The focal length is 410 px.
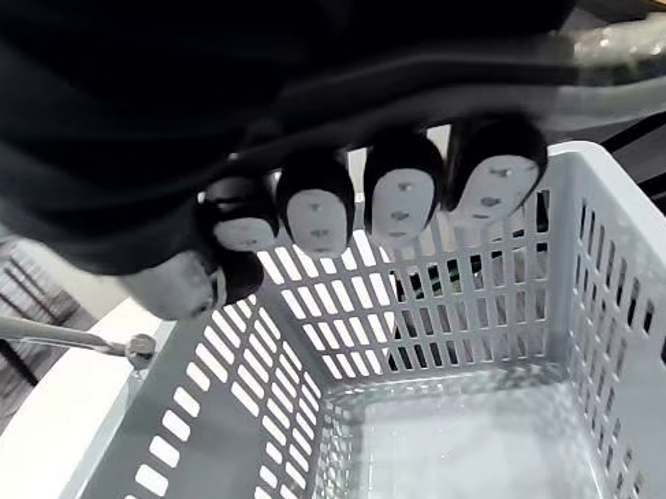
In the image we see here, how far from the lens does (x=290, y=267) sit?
34.0 cm

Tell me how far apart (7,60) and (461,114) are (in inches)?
2.58

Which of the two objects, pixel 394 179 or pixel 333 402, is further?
pixel 333 402

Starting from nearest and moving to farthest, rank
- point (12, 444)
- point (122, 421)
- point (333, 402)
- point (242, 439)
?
1. point (122, 421)
2. point (242, 439)
3. point (333, 402)
4. point (12, 444)

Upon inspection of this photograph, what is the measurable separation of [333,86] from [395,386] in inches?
13.25

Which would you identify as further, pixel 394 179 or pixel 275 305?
pixel 275 305

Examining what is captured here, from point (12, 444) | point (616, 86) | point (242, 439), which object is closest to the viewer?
point (616, 86)

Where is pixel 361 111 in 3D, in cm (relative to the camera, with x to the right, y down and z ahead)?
(0.5, -2.4, 7.3)

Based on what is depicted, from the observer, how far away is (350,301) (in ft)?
1.095

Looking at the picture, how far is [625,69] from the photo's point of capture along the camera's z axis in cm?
6.6

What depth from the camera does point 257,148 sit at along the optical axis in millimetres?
78

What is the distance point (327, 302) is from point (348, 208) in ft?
0.910

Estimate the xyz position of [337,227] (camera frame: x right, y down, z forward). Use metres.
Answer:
(0.001, -0.005, 0.089)

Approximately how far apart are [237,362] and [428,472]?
0.553 ft

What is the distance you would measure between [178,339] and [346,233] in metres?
0.176

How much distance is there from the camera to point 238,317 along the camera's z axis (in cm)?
29.6

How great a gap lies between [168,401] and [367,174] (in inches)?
7.33

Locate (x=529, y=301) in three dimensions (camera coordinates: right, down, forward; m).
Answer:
(0.142, 0.038, 0.303)

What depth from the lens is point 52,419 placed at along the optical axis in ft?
2.131

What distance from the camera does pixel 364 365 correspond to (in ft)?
1.262

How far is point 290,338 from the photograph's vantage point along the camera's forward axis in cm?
34.8

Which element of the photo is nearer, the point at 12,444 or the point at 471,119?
the point at 471,119

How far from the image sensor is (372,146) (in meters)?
0.083
